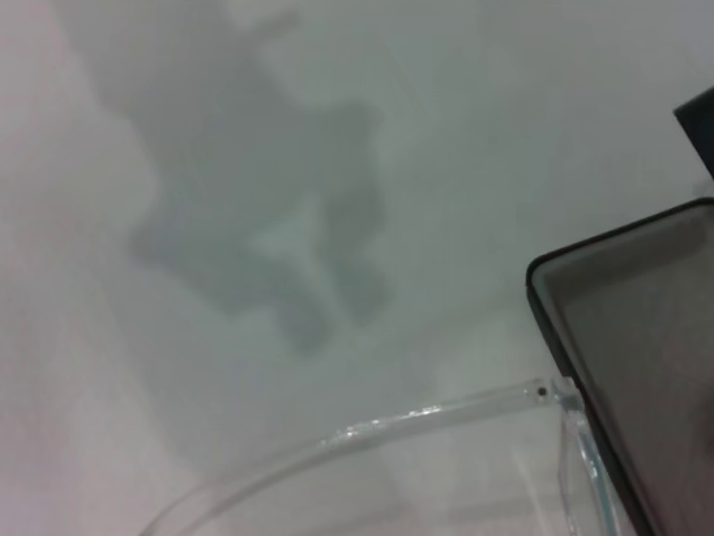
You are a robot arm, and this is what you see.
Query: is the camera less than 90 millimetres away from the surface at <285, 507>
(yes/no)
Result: no
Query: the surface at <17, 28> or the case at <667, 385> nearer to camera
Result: the case at <667, 385>
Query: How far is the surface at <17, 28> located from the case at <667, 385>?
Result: 272 millimetres
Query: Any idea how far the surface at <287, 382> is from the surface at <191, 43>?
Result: 140 millimetres
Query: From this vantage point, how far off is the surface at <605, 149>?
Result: 255 millimetres
